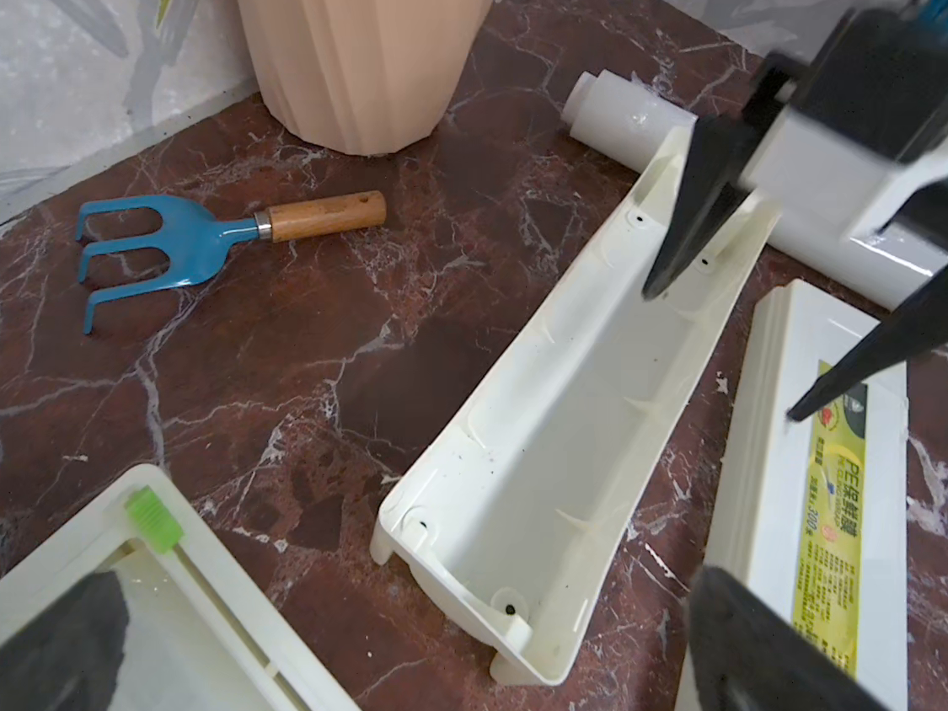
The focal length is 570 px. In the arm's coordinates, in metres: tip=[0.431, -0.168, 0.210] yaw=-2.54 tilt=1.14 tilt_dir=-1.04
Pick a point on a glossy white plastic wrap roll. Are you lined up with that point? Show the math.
Glossy white plastic wrap roll: at (615, 115)
Where the gripper would land, going straight down: (342, 697)
Error right in the image ≈ 0.189 m
Error up in the image ≈ 0.347 m
Image right, in the arm's axes = (cos(yaw), sin(yaw)) = (cos(-2.54), sin(-2.54)) = (-0.824, -0.566)
Image up, in the arm's axes = (-sin(yaw), cos(yaw)) = (0.566, -0.824)
Move = error right × image right + error up × image up = 0.189 × (-0.824, -0.566) + 0.347 × (0.566, -0.824) = (0.041, -0.393) m
New position = tip + move = (0.431, -0.168) + (0.041, -0.393) = (0.472, -0.561) m
Distance to move = √(0.041² + (-0.393)²) = 0.395 m
Lined up (within 0.02 m)? 0.395 ≥ 0.02, so no
